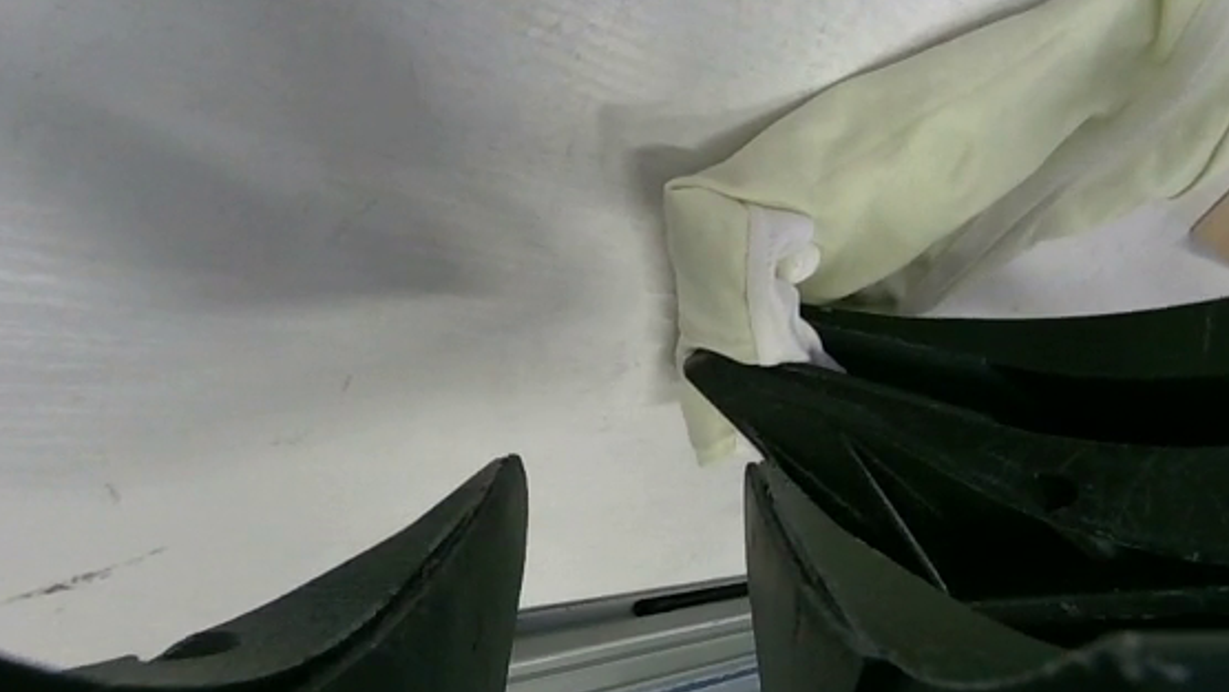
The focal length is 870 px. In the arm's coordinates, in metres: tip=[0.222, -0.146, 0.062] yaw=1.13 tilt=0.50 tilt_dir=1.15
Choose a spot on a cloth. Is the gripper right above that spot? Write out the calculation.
Cloth: pixel (1150, 82)
Spot straight below the gripper: (524, 284)
Gap right in the picture ≈ 0.159 m
Gap up in the picture ≈ 0.009 m
Picture right, in the arm's axes = (cos(yaw), sin(yaw)) = (cos(1.13), sin(1.13)) = (0.427, 0.904)
Picture up, in the arm's axes = (-sin(yaw), cos(yaw)) = (-0.904, 0.427)
Move = gap right · picture right + gap up · picture up = 0.159 · (0.427, 0.904) + 0.009 · (-0.904, 0.427) = (0.060, 0.148) m
New position = tip + move = (0.222, -0.146) + (0.060, 0.148) = (0.282, 0.002) m
Length of the move = √(0.060² + 0.148²) = 0.160 m
Lined up (within 0.02 m)? 0.160 ≥ 0.02, so no
